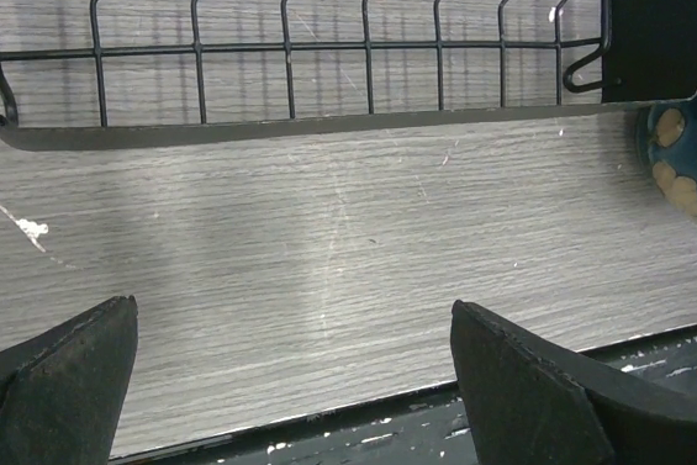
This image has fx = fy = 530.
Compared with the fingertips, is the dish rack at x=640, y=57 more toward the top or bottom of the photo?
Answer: The dish rack at x=640, y=57 is nearer the top of the photo than the fingertips.
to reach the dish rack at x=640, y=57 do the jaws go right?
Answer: yep
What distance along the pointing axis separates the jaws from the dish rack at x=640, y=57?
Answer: 0.153 m or so.
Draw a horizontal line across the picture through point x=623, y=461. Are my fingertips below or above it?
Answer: The fingertips appear above point x=623, y=461 in the picture.
